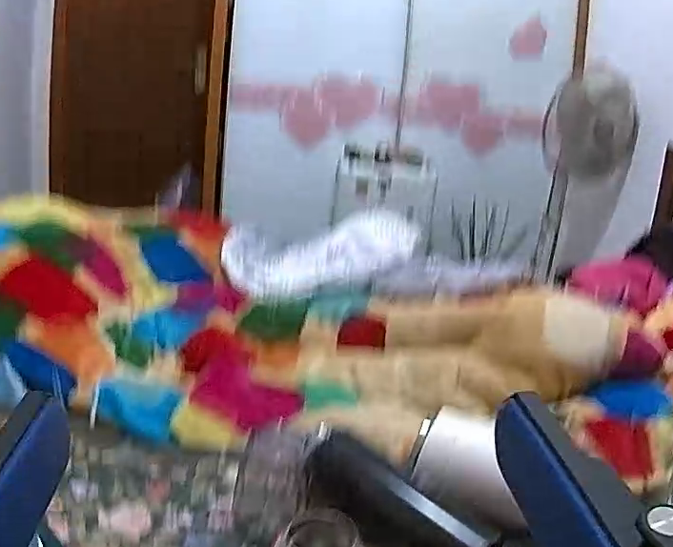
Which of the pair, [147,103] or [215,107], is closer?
[215,107]

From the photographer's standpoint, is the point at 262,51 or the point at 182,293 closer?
the point at 182,293

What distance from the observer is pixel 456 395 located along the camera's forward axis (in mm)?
861

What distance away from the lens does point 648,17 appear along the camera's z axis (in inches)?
71.75

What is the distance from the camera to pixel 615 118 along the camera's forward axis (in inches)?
74.46

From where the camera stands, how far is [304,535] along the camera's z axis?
345 millimetres

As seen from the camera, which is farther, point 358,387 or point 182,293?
point 182,293

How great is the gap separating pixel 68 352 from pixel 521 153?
2.138 meters

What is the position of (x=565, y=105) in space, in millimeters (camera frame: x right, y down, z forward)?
(802, -567, 1862)

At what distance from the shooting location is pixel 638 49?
1.918 metres

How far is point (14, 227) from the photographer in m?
0.981

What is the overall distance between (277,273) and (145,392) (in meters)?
0.485

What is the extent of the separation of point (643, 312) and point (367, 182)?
109.1 cm

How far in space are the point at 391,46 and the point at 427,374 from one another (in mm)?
1739

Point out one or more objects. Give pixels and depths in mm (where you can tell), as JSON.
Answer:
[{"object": "white tumbler", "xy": [463, 466], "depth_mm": 505}, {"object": "black flask", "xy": [406, 514], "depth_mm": 460}, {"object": "patchwork quilt", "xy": [234, 333], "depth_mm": 960}, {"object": "clear glass", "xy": [273, 466]}]

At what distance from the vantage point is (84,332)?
850mm

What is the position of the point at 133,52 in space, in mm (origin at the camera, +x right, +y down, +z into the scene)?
(-1018, -1120, 2703)

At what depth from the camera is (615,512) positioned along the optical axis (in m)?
0.080
